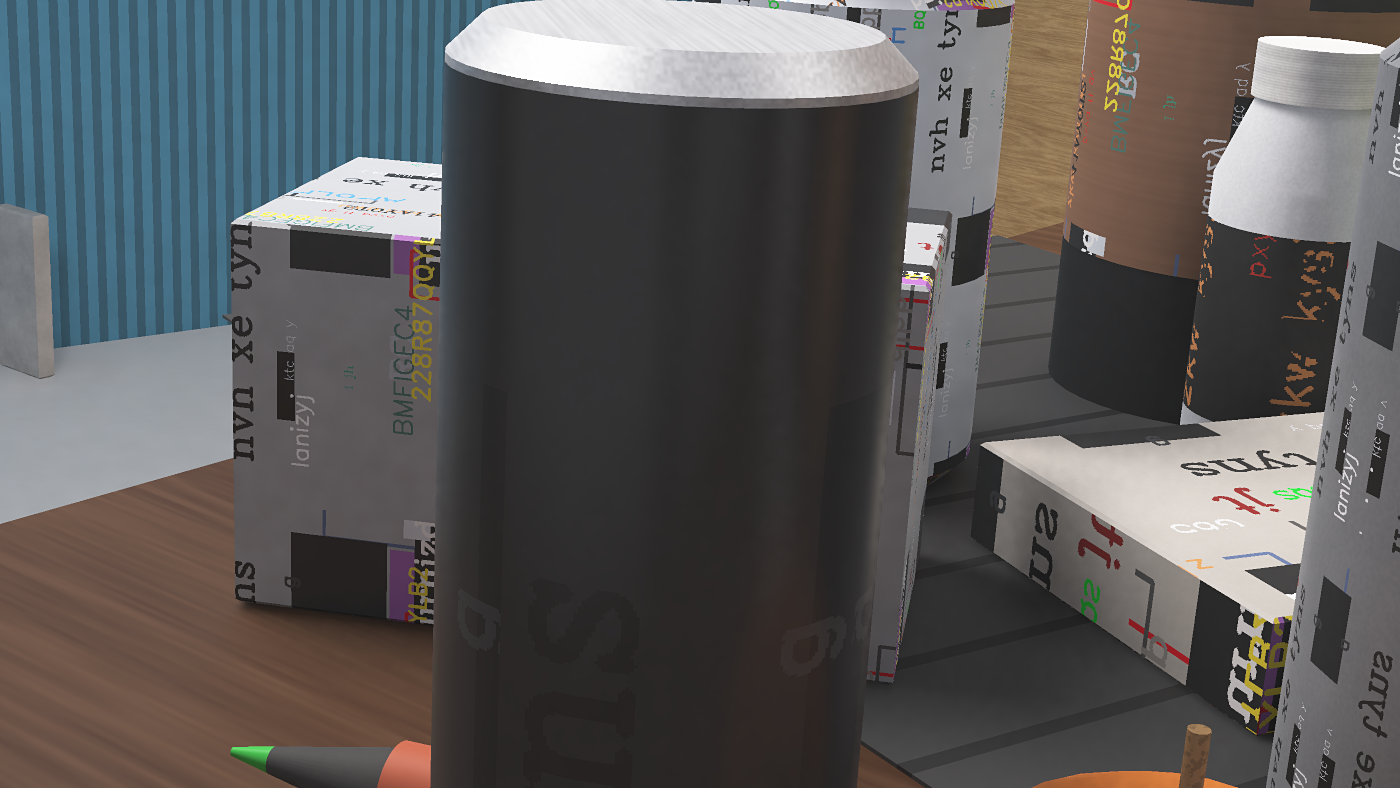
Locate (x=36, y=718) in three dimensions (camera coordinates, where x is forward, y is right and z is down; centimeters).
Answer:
(34.4, -11.3, 5.5)

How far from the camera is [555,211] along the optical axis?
0.207m

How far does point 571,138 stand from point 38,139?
140.55 inches

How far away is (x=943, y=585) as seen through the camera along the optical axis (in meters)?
0.422

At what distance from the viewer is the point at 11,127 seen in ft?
11.545

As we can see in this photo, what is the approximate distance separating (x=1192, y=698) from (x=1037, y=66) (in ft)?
12.995

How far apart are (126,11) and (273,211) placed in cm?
341.4

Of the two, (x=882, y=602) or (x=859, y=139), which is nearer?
(x=859, y=139)

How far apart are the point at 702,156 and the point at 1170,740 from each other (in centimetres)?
19.7

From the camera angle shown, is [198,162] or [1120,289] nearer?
[1120,289]

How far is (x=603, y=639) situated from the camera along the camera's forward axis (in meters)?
0.218

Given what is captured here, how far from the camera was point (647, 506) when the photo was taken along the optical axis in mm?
213

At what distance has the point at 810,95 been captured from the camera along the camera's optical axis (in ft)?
0.670

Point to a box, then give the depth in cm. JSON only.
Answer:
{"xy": [1167, 542], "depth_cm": 38.8}

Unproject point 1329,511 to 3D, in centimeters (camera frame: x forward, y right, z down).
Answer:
(30.1, 9.4, 1.8)

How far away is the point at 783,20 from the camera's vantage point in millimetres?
233

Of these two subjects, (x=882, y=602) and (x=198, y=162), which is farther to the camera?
(x=198, y=162)

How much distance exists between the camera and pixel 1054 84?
4189mm
